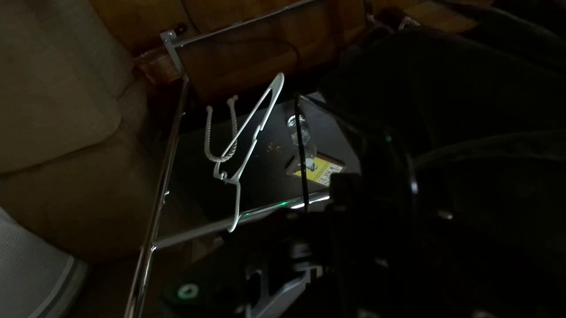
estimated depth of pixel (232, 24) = 1279 mm
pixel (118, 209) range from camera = 1108 mm
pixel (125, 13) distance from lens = 1192 mm
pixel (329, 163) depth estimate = 1137 mm
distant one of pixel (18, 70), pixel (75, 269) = pixel (75, 269)
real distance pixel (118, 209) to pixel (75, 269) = 343 mm
